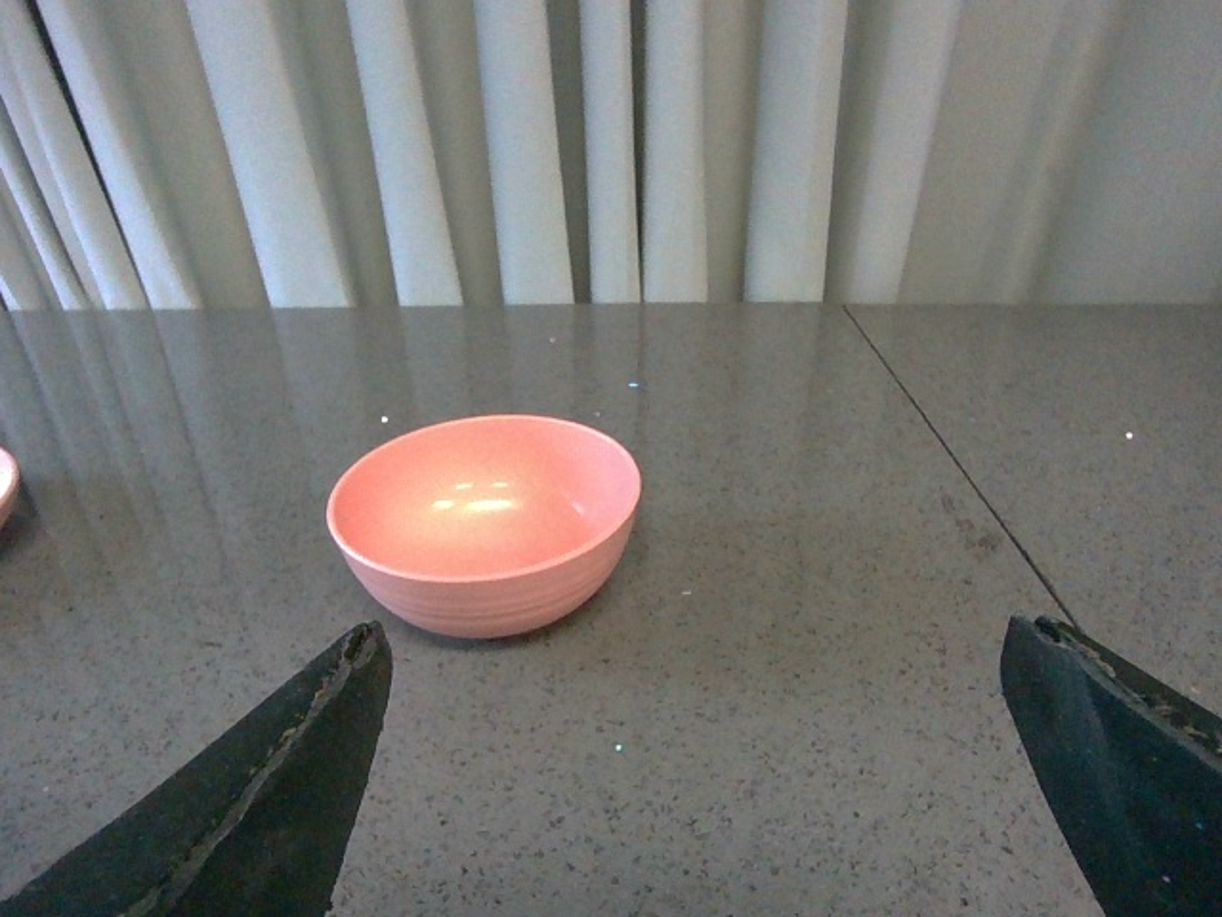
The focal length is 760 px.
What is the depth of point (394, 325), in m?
0.67
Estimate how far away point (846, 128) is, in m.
0.66
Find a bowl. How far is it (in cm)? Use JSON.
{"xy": [482, 526], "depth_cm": 38.9}
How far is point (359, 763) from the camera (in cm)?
9.1
